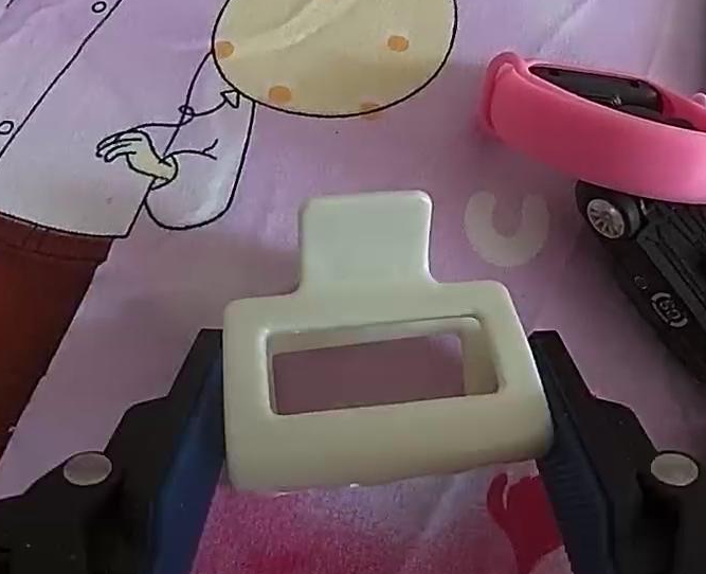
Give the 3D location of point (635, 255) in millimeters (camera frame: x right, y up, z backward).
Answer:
(60, 5, -130)

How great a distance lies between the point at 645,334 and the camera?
0.142 m

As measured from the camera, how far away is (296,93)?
0.150 m

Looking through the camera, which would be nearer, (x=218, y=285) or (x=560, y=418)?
(x=560, y=418)

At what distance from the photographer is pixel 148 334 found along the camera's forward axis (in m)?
0.127

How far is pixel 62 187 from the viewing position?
0.134m

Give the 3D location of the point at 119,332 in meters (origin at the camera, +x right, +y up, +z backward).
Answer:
(-0.047, -0.010, -0.126)

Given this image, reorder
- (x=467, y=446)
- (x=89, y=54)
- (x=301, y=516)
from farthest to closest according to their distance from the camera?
(x=89, y=54), (x=301, y=516), (x=467, y=446)

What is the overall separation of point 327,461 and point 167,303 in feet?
0.174

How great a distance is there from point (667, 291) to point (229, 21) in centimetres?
12.4

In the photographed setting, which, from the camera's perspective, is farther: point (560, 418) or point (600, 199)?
point (600, 199)

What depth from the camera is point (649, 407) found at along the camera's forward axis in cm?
13.6

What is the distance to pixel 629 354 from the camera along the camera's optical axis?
0.140m

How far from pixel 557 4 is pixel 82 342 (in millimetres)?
153

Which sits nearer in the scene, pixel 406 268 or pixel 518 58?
pixel 406 268

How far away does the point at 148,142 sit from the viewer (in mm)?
141

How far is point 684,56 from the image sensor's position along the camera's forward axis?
6.65 inches

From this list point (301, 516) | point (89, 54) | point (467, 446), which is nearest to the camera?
point (467, 446)

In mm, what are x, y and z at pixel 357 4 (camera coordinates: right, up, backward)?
(1, 74, -160)

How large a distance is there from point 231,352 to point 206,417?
1.2 cm

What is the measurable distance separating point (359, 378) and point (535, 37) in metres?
0.104

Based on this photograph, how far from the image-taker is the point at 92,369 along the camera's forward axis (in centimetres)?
12.3

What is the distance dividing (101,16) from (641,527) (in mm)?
162
